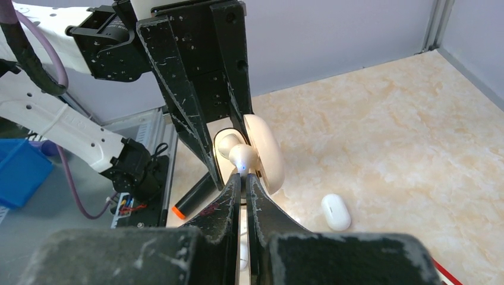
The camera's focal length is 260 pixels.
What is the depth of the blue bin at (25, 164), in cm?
68.8
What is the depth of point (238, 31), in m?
0.179
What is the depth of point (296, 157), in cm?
55.5
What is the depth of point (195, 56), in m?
0.196
